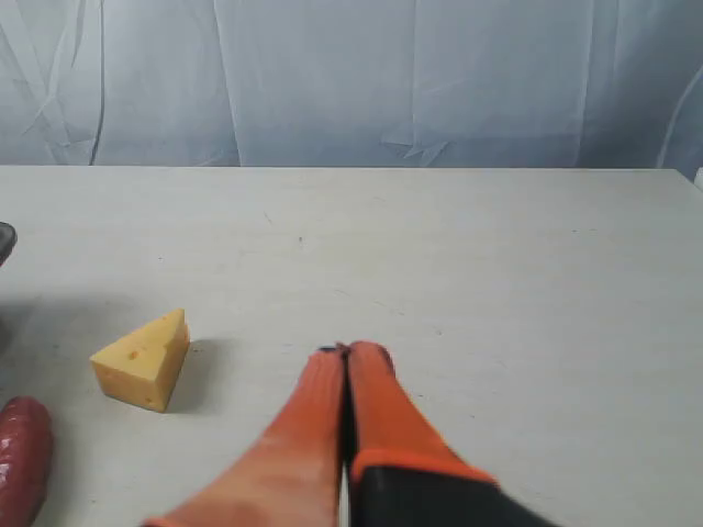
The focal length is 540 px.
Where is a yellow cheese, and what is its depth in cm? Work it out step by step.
Location: (141, 359)
Endpoints: (134, 332), (169, 402)
Size in pixels = sqrt((169 - 134)**2 + (402 - 332)**2) = 78 px
Physical size ~ 5.3 cm
Depth = focal length * physical size / size in pixels = 540 * 5.3 / 78 = 36.7 cm
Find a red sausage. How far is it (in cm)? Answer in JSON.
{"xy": [21, 461], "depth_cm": 29.5}
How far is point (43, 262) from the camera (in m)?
0.508
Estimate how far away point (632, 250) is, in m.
0.523
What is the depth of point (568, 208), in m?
0.603
